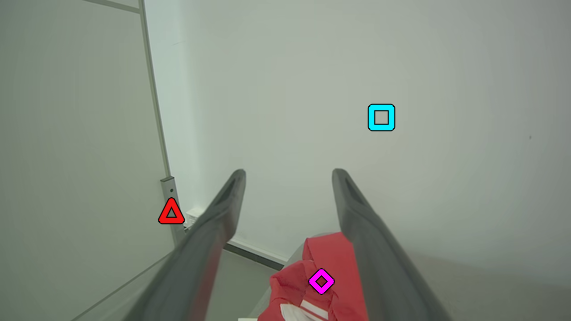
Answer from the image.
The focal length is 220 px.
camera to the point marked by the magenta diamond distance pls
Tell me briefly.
It's roughly 30.5 centimeters from the lens.

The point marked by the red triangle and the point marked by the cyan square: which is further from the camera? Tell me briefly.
It would be the point marked by the red triangle.

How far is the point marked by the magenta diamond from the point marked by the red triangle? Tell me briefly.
I'd say 68.1 centimeters.

